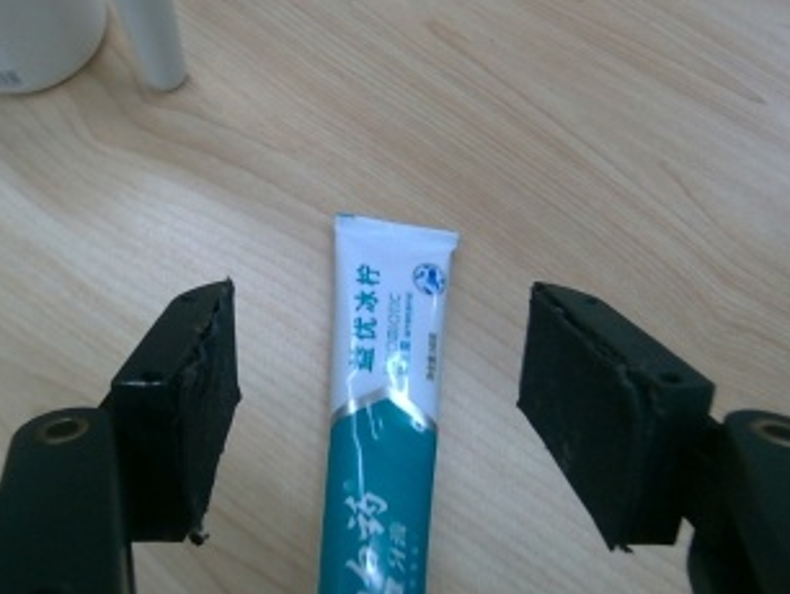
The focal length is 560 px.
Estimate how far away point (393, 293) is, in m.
0.194
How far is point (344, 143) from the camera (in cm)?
22.8
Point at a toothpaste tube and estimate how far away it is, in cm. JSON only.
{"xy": [380, 404], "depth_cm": 18.0}
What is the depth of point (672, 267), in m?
0.220
